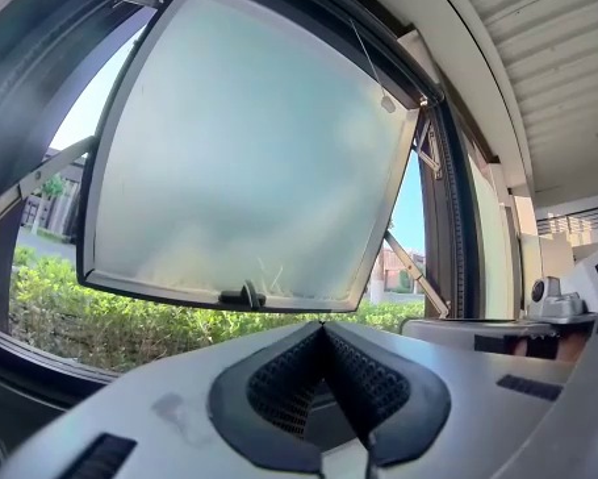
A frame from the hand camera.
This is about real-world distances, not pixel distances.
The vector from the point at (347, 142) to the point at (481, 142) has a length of 1.796 meters.
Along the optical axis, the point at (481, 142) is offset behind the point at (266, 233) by 0.756 meters.
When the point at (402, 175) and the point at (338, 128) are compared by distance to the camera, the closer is the point at (338, 128).
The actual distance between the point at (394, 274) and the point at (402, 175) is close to 0.327 meters.
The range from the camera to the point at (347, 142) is 0.526 meters.
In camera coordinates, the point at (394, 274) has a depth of 0.595 meters.
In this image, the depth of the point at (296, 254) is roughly 0.556 meters.
